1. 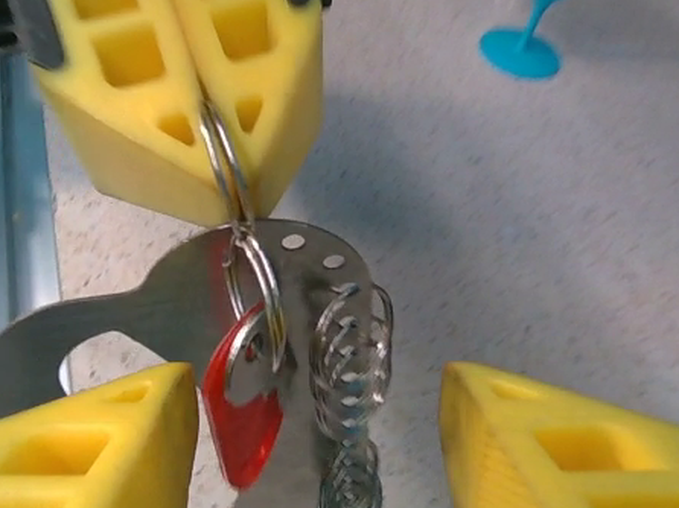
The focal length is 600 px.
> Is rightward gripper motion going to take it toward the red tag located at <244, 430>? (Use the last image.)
Nope
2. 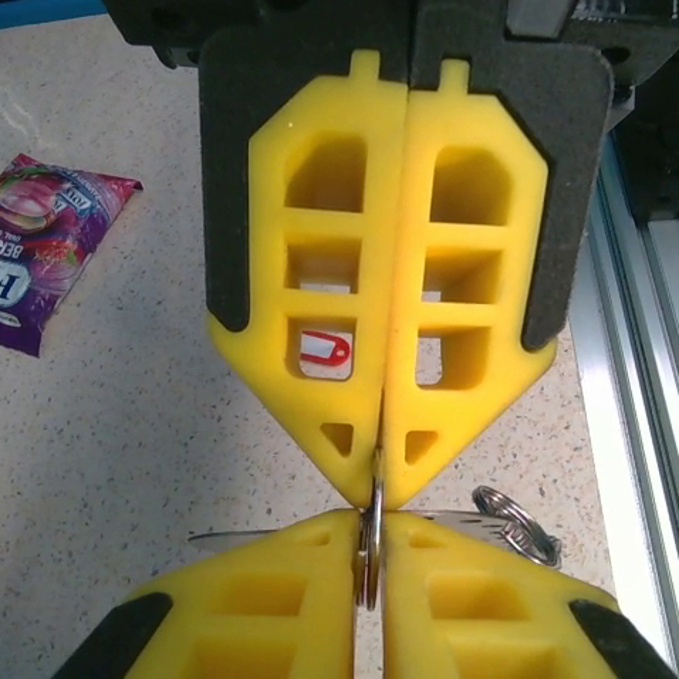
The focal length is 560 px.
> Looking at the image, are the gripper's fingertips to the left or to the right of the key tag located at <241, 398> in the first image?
right
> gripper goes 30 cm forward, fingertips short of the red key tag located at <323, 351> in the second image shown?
Nope
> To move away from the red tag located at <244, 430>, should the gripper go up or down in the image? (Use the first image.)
up
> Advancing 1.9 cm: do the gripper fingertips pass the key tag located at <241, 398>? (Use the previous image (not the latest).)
Yep
